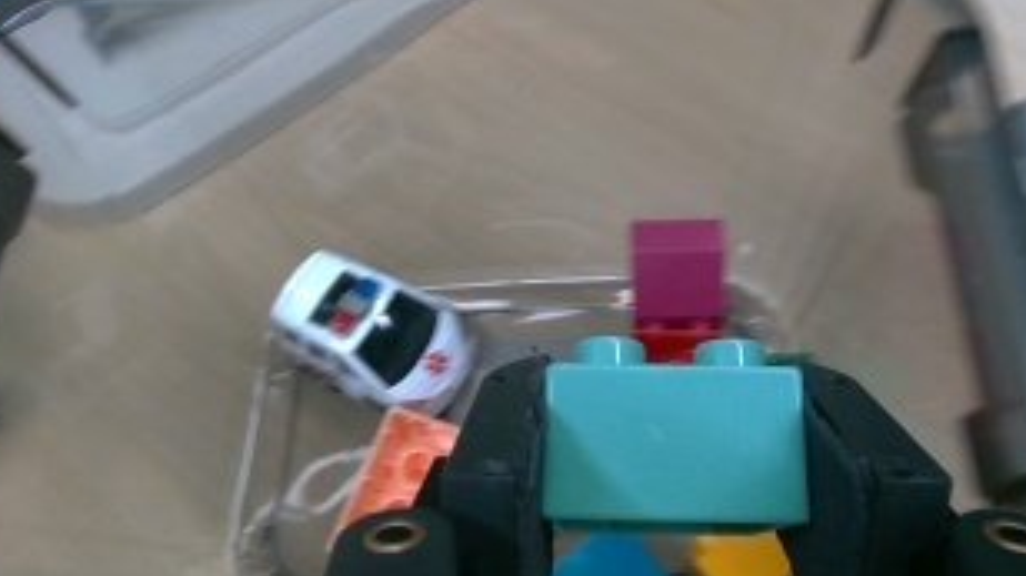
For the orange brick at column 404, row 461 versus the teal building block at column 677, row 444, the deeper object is the orange brick.
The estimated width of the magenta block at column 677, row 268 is 3.0 cm.
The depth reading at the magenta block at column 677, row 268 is 24.0 cm.
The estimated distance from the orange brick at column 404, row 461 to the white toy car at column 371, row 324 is 4.5 cm.
